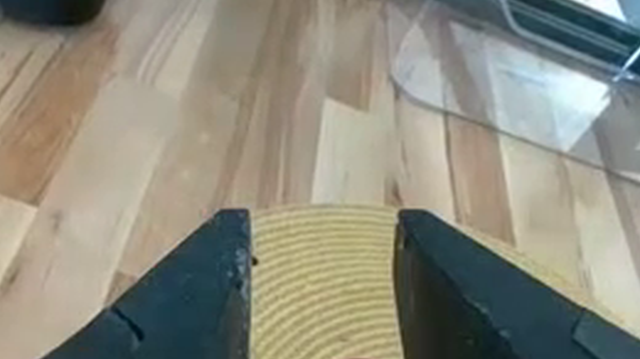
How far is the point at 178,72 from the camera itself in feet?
1.625

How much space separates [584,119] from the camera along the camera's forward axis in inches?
24.83

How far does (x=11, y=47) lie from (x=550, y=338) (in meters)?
0.436

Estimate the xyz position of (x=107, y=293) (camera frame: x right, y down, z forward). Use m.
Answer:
(-0.097, 0.052, 0.362)

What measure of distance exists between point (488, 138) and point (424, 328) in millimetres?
504

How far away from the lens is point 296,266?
419 millimetres

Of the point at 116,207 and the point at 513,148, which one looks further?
the point at 513,148

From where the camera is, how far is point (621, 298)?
51.3 centimetres

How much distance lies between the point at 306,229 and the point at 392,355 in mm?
81

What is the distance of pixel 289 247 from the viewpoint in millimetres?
426

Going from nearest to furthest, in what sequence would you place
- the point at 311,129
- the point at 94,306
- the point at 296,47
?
1. the point at 94,306
2. the point at 311,129
3. the point at 296,47

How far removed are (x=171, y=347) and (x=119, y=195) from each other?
13.72 inches

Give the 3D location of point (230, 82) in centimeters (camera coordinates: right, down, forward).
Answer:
(-5.9, -6.3, 51.1)

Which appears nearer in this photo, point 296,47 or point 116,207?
point 116,207

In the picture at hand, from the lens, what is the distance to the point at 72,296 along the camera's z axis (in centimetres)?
35.4

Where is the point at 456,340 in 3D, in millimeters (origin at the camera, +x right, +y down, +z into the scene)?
(14, 16, 84)

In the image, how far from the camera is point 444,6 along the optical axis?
0.589m

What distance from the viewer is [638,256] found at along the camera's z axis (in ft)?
1.810

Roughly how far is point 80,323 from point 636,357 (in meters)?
0.309

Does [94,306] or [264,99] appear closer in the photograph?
[94,306]

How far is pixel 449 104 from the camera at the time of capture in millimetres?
588

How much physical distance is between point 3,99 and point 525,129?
37.2cm

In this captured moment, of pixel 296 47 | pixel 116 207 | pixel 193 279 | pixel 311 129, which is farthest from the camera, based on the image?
pixel 296 47
